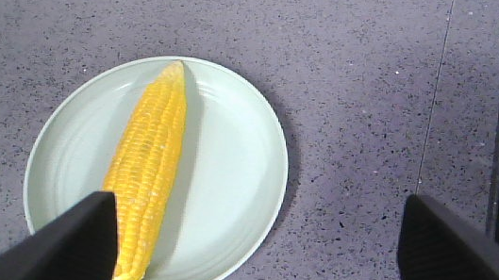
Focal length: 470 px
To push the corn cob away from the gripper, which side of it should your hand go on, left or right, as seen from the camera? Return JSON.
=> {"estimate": "right"}
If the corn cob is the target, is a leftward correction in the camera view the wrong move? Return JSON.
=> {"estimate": "no"}
